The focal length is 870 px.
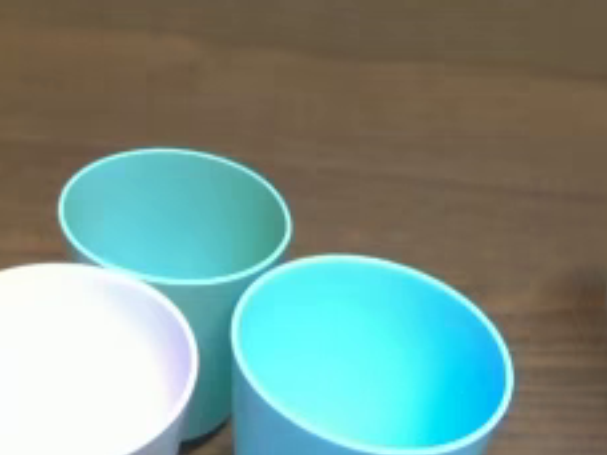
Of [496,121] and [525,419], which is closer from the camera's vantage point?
[525,419]

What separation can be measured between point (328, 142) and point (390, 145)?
3.6 cm

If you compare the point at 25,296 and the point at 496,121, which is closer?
the point at 25,296

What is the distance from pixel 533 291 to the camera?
1.366ft

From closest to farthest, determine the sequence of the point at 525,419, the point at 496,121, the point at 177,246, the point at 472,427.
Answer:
the point at 472,427 → the point at 177,246 → the point at 525,419 → the point at 496,121

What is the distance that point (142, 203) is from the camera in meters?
0.315

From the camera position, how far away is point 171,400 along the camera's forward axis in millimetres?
230

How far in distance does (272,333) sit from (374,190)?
0.210 metres

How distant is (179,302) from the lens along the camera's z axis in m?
0.262

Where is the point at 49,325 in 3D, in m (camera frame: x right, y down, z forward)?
(-0.075, 0.029, 0.249)

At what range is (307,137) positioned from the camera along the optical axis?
509 mm

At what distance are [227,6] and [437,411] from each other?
39.4 cm

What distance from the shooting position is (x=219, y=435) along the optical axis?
12.51 inches

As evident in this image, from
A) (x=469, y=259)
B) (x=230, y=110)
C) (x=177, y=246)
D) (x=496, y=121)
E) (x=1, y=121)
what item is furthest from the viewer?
(x=496, y=121)

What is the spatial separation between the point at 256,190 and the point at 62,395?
9.7 centimetres

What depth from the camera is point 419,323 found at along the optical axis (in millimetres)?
273

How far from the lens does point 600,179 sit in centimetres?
51.3

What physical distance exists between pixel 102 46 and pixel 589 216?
0.328 metres

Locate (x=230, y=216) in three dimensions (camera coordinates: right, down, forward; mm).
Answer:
(-27, -4, 313)

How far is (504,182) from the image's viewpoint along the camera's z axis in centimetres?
49.7

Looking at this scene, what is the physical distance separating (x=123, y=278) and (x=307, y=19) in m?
0.394

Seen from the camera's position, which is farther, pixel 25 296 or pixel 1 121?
pixel 1 121

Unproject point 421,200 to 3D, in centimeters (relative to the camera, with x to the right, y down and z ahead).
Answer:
(6.1, -1.5, 46.9)
